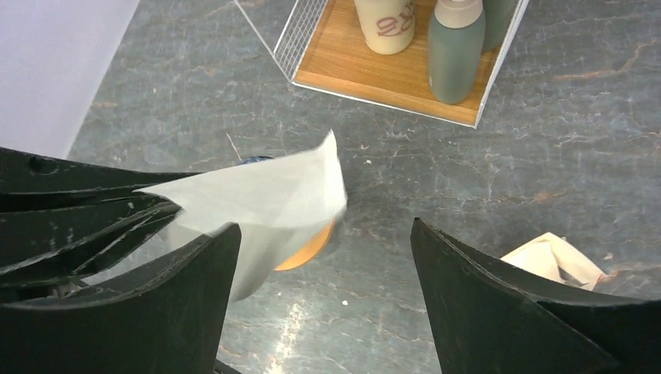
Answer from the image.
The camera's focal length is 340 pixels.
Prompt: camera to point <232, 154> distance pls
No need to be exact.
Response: 22 inches

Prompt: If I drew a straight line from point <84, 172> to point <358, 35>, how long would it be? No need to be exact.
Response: 19 inches

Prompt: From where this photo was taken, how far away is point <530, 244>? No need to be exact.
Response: 12 inches

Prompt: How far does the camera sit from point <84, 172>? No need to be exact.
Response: 5 inches

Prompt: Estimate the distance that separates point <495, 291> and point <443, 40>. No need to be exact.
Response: 14 inches

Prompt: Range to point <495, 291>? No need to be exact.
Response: 3 inches

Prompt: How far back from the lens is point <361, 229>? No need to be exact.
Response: 19 inches

